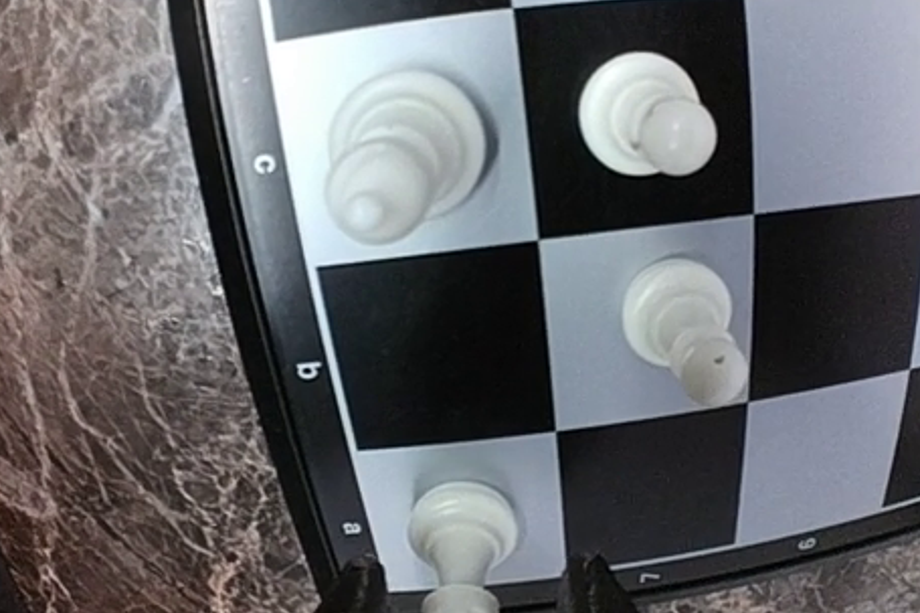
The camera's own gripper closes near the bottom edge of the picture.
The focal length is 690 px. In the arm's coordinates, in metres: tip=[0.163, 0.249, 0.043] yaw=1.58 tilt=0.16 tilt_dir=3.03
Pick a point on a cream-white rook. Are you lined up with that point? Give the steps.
Cream-white rook: pixel (457, 545)
Going straight down, the gripper lands at: (475, 585)
Offset right in the image ≈ -0.002 m
Offset up in the image ≈ 0.004 m
Image right, in the arm's axes = (cos(yaw), sin(yaw)) = (cos(1.58), sin(1.58)) = (-0.009, 1.000)
Image up, in the arm's axes = (-sin(yaw), cos(yaw)) = (-1.000, -0.009)
Move = offset right · image right + offset up · image up = -0.002 · (-0.009, 1.000) + 0.004 · (-1.000, -0.009) = (-0.004, -0.002) m
Goal = tip + move = (0.163, 0.249) + (-0.004, -0.002) = (0.159, 0.247) m
Length of the move = √((-0.004)² + (-0.002)²) = 0.004 m
Lined up (within 0.02 m)? 0.004 < 0.02, so yes
